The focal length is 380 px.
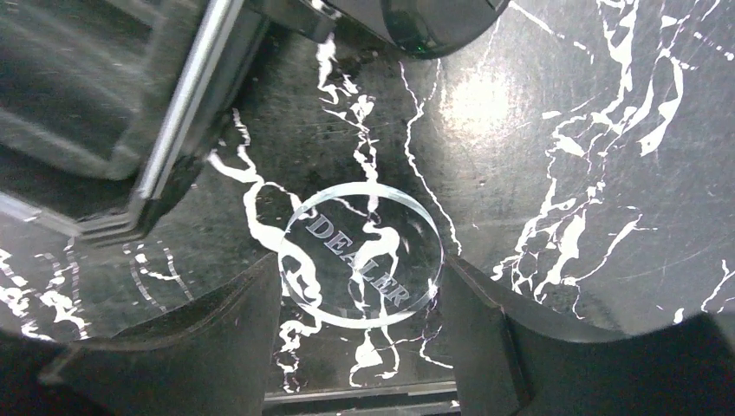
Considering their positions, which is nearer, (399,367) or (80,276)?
(80,276)

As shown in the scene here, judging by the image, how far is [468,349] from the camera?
108 millimetres

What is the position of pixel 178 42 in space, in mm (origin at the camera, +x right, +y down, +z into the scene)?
(-46, -41, 91)

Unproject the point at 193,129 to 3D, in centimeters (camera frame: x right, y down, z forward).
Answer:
(-4.6, -2.2, 9.9)

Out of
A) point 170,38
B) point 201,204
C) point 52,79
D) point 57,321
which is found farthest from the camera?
point 57,321

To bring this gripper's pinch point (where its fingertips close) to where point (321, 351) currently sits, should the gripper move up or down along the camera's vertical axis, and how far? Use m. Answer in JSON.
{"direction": "down", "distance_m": 0.057}

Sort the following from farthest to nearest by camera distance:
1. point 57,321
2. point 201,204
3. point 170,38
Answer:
point 57,321 → point 201,204 → point 170,38

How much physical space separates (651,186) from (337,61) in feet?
0.461

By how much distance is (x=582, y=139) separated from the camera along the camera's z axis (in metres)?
0.148

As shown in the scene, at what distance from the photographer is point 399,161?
15.1cm

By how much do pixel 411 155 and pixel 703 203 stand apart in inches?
5.19

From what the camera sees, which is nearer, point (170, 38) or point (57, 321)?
point (170, 38)

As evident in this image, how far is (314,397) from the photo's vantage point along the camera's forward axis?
22.2cm

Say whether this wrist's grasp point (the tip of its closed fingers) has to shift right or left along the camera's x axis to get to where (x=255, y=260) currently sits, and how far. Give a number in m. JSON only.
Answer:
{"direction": "left", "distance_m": 0.050}

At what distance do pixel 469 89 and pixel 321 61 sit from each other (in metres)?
0.054

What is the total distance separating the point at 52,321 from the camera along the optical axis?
19.0cm

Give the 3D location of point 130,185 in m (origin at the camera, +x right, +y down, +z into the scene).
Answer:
(-0.070, -0.008, 0.110)

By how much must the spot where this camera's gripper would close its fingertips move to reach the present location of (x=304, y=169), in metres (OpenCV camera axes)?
(-0.024, -0.036, 0.003)

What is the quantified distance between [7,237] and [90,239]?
0.099 metres

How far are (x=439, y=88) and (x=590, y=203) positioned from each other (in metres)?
0.085

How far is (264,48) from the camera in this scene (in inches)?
5.11

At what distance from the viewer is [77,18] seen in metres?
0.124

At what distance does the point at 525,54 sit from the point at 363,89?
0.193 ft

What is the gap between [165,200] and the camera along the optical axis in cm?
11.0

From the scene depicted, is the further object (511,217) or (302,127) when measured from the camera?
(511,217)

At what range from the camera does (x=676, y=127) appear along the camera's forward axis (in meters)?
0.146

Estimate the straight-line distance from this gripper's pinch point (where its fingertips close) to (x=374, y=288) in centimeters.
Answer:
3.3
